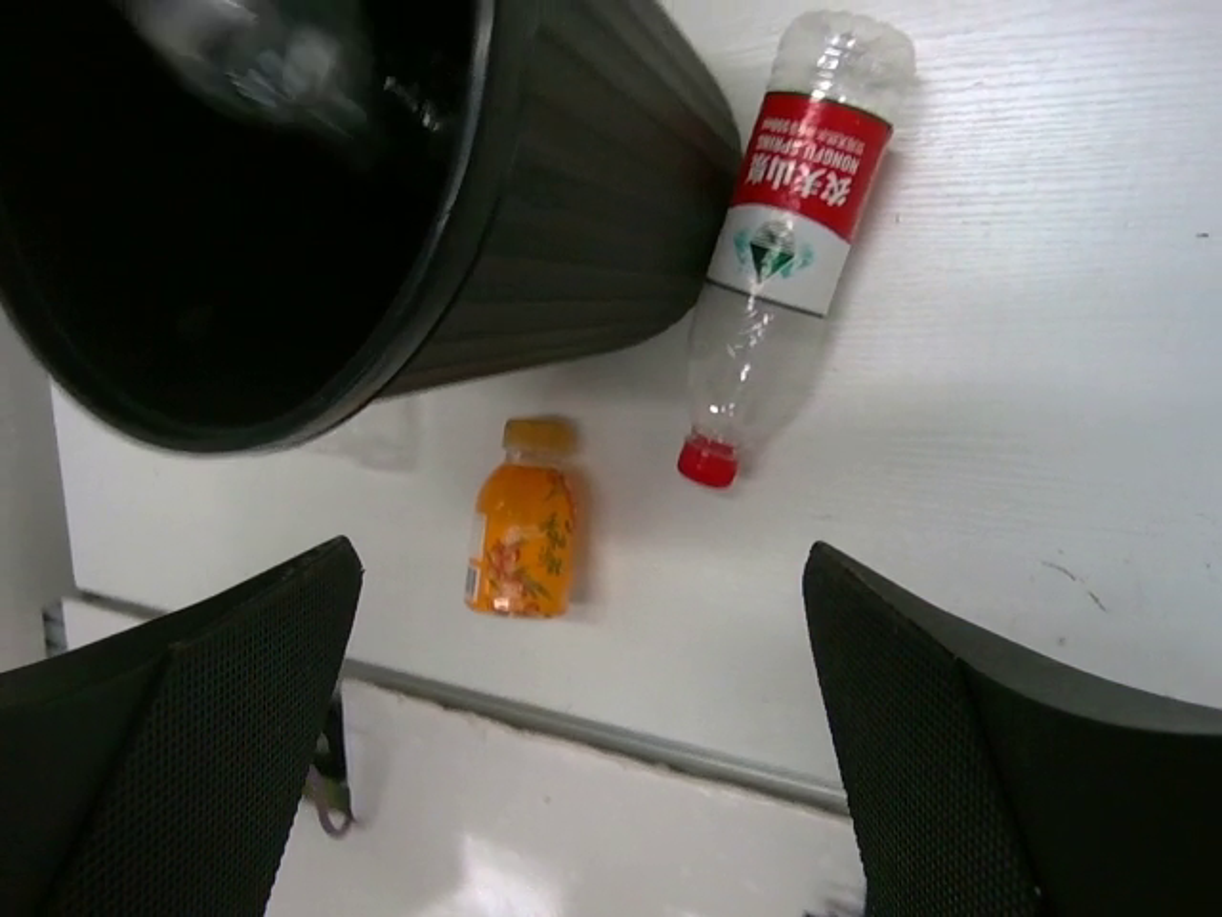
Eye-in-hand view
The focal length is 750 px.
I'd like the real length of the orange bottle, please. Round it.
12cm
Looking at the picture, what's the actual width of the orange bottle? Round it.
6cm
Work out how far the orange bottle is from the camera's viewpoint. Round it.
43cm
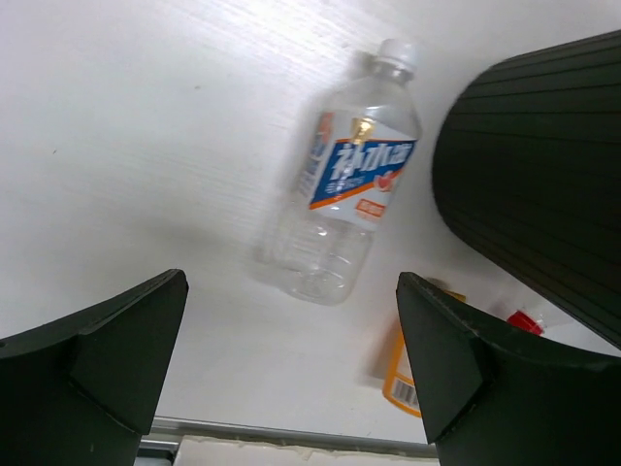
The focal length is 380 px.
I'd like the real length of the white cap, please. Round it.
3cm
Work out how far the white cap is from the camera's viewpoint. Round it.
26cm
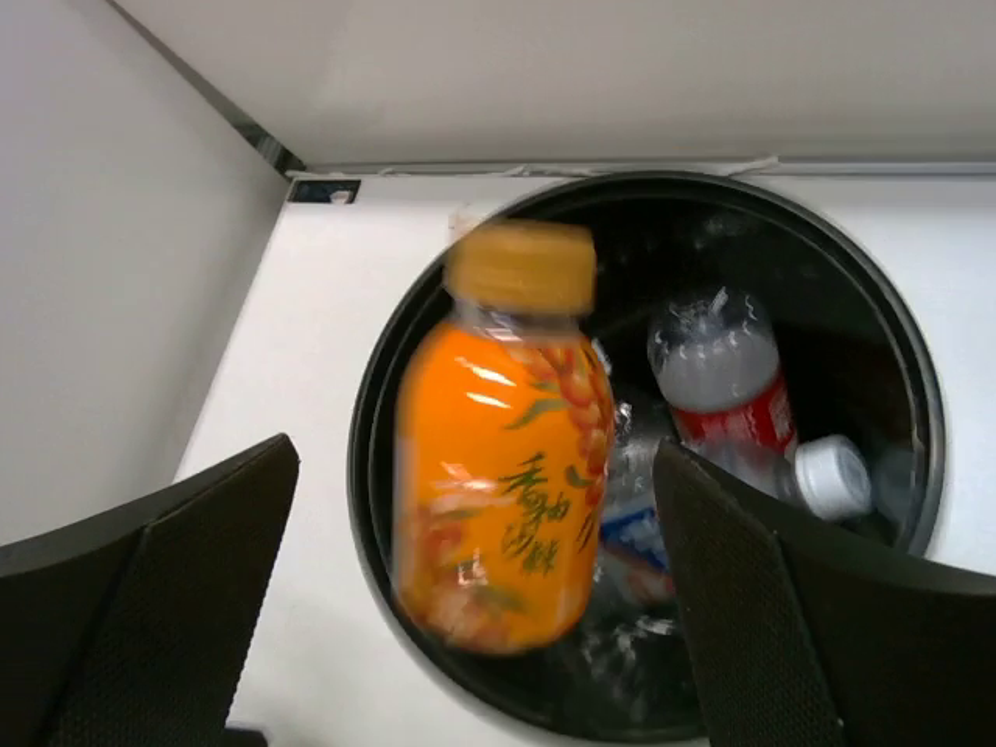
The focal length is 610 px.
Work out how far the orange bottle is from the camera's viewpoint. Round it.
20cm
